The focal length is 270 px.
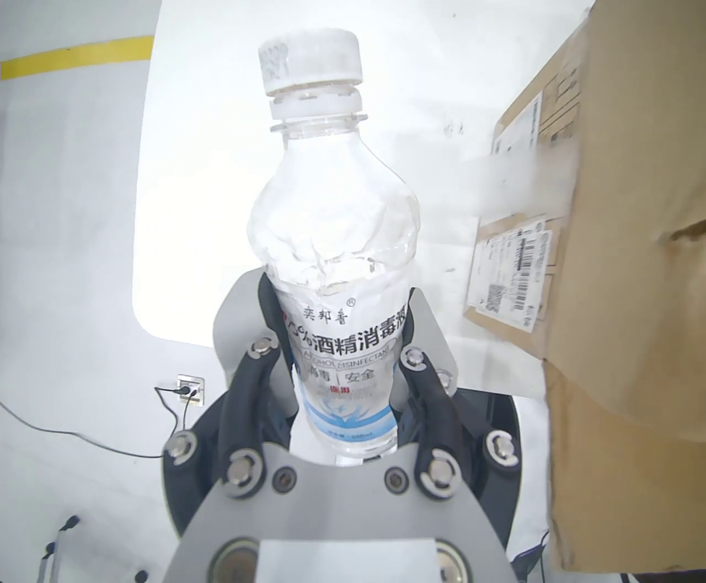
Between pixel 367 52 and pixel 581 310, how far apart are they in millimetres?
360

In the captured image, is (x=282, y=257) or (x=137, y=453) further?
(x=137, y=453)

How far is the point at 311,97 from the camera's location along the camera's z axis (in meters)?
0.08

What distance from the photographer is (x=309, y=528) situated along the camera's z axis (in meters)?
0.05

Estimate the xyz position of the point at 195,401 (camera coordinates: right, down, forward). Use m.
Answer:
(-0.599, 0.434, 1.042)

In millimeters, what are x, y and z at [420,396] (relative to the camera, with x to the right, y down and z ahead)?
(24, 32, 81)

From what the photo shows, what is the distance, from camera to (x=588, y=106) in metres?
0.14

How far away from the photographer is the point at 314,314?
0.306 feet

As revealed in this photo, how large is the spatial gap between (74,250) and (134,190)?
0.38 metres

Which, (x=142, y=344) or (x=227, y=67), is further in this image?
(x=142, y=344)

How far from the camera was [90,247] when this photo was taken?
39.81 inches

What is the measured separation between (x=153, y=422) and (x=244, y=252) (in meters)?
1.15

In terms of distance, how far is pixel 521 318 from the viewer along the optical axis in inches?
7.79

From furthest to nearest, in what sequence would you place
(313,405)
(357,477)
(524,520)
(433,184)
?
(524,520) > (433,184) > (313,405) > (357,477)

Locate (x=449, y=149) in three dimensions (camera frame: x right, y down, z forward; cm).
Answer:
(12.6, -17.3, 31.0)

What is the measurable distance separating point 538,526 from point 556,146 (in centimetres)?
93.7

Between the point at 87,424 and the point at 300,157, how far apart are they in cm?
164.9

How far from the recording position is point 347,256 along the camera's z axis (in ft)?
0.27

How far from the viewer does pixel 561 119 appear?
0.560 ft

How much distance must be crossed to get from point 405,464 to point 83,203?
147.4cm

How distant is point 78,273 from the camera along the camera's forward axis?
1.03 metres

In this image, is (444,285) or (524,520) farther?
(524,520)

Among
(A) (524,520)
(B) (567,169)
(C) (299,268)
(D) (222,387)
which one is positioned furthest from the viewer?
(D) (222,387)
